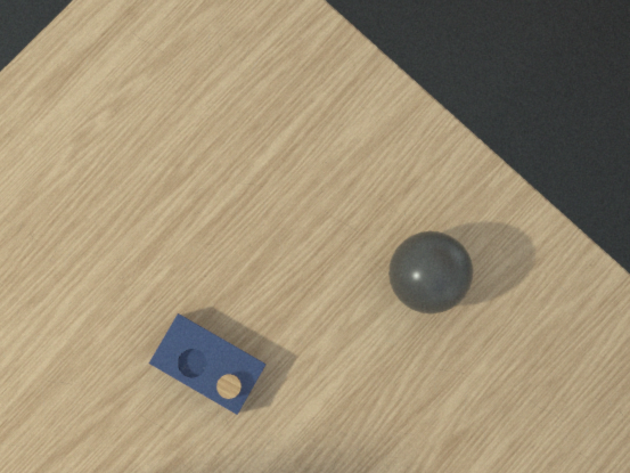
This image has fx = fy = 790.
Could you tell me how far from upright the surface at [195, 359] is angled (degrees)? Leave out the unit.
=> 90
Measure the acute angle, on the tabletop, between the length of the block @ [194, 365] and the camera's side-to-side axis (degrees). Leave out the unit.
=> 29
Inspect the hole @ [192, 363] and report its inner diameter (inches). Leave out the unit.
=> 0.8
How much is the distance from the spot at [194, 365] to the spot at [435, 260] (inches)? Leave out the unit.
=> 7.1
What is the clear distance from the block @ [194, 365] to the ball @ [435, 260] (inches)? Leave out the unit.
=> 4.0
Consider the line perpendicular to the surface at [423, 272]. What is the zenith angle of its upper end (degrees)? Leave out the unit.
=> 23
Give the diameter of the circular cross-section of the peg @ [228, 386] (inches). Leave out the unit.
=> 0.6
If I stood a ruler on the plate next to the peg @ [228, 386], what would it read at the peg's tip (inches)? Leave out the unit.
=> 0.3
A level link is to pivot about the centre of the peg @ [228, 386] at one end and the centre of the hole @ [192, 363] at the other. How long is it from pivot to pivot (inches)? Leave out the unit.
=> 1.2
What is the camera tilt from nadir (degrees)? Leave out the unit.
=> 10
